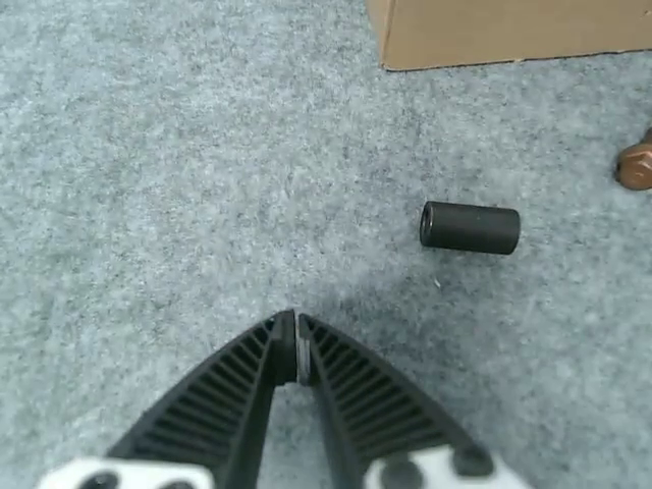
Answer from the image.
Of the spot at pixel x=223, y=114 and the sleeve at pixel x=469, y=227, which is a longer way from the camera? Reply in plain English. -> The spot at pixel x=223, y=114 lies farther out.
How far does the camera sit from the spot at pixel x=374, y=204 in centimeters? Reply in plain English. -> Roughly 19.3 centimeters.
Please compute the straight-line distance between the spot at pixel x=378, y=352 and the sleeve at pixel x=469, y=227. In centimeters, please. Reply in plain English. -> They're about 5.8 centimeters apart.
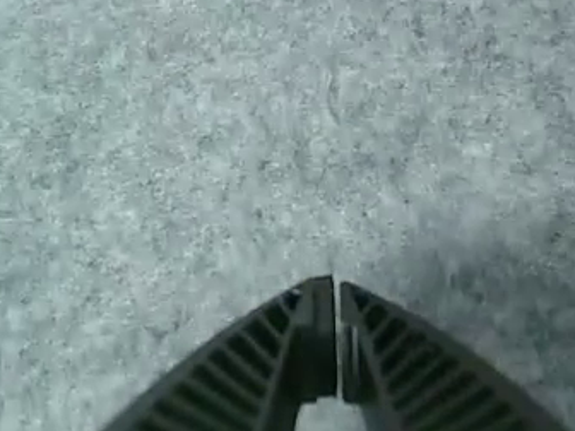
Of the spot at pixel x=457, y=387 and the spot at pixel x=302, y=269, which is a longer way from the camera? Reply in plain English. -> The spot at pixel x=302, y=269 lies farther out.
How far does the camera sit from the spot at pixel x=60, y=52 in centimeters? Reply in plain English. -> Roughly 22.7 centimeters.
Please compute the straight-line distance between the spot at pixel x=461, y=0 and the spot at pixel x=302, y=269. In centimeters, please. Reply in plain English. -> They're about 8.3 centimeters apart.
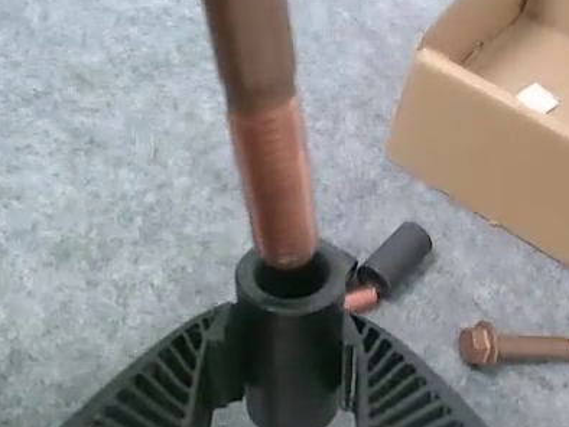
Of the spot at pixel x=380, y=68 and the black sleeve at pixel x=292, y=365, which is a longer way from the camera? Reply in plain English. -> The spot at pixel x=380, y=68 lies farther out.
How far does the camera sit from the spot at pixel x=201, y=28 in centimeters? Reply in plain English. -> Roughly 38.3 centimeters.
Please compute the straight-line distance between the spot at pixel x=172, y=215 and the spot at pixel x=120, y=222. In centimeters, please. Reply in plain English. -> They're about 2.3 centimeters apart.
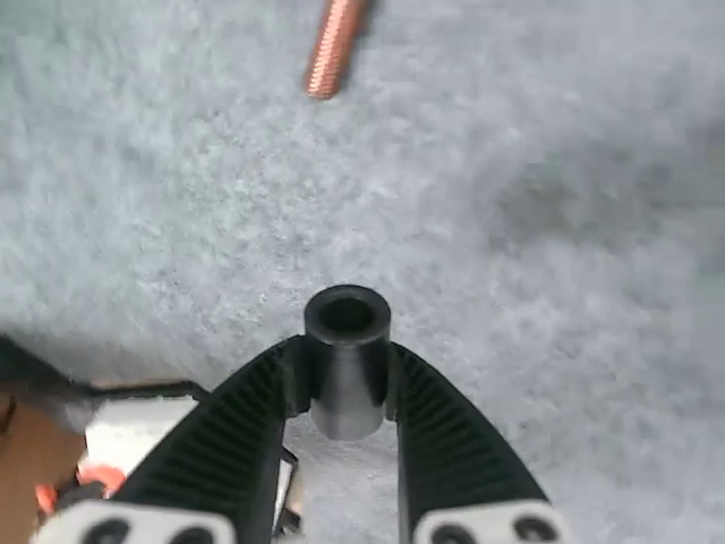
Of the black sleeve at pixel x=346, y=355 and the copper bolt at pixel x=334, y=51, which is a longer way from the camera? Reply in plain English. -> The copper bolt lies farther out.
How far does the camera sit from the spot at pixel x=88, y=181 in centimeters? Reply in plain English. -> Roughly 17.9 centimeters.
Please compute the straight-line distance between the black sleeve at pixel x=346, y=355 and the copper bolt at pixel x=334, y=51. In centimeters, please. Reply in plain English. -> They're about 7.9 centimeters apart.
